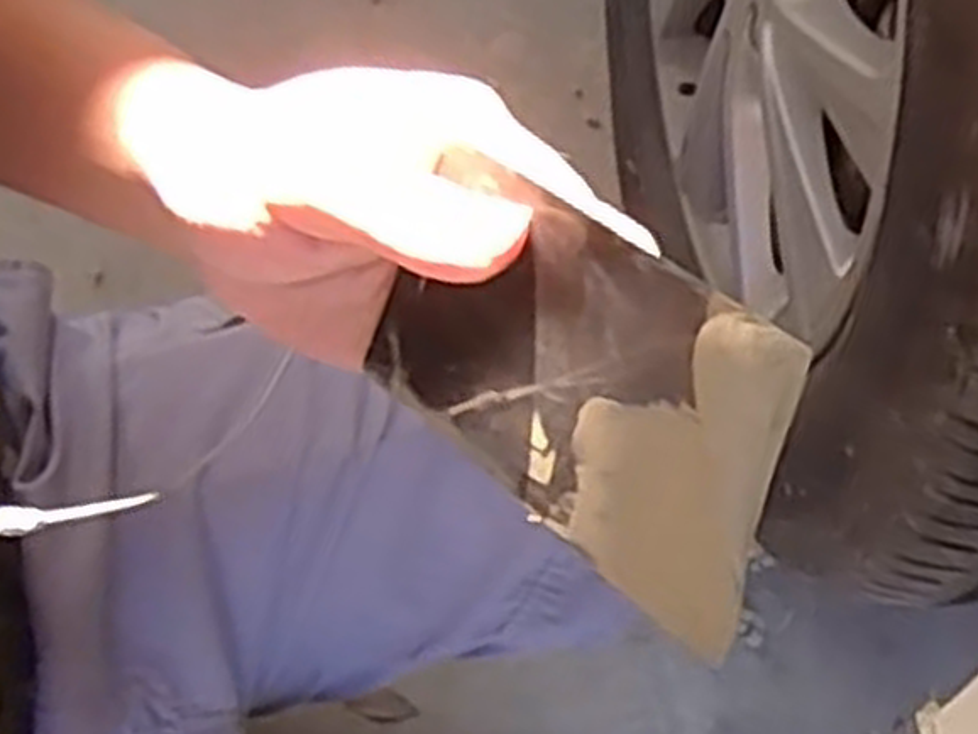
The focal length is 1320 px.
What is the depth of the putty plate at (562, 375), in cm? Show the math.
Endpoints: (393, 283), (763, 512)
Real span ≈ 9.5 cm
Apparent span = sqrt((763 - 393)^2 + (512 - 283)^2) = 435 px
Depth = focal length * real span / apparent span = 1320 * 9.5 / 435 = 28.8 cm
